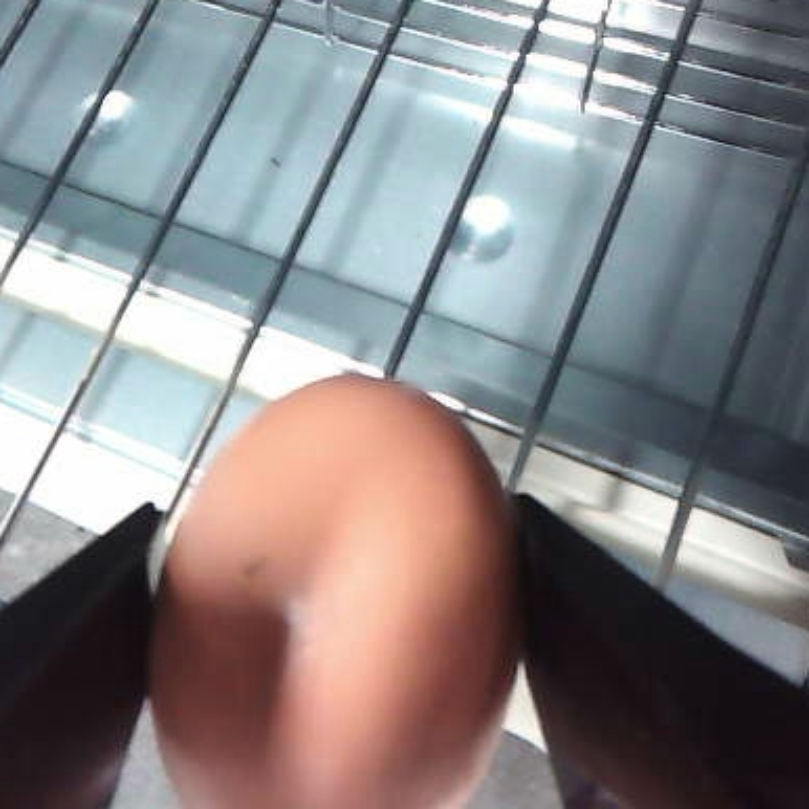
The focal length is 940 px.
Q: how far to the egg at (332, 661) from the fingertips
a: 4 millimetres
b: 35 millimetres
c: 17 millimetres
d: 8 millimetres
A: b
